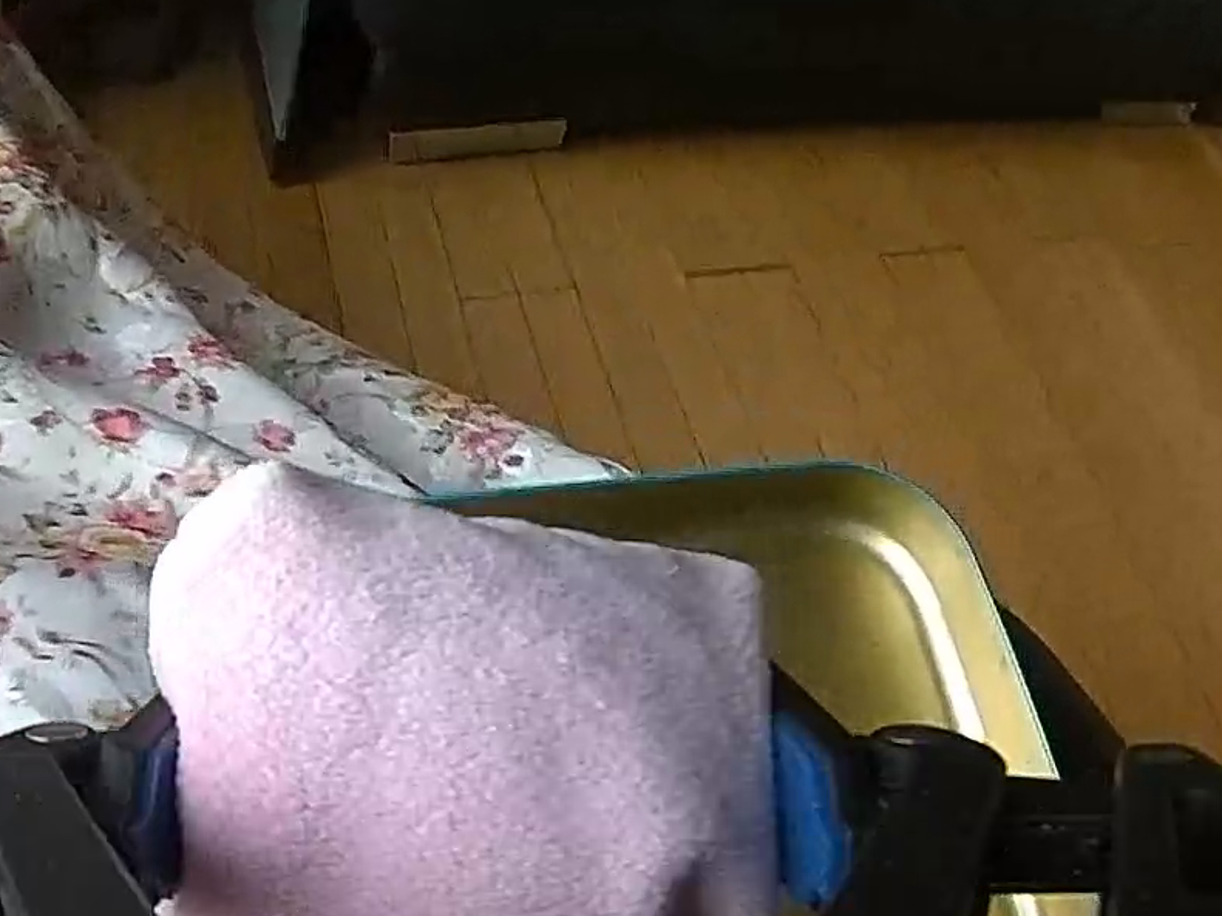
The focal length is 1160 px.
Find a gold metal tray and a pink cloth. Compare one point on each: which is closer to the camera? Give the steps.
Gold metal tray: pixel (882, 618), depth: about 31.1 cm
Pink cloth: pixel (470, 757), depth: about 10.9 cm
Comparison: 10.9 < 31.1
Closer to the camera: pink cloth
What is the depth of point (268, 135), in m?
0.904
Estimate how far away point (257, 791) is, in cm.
10.8
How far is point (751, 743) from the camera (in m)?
0.115
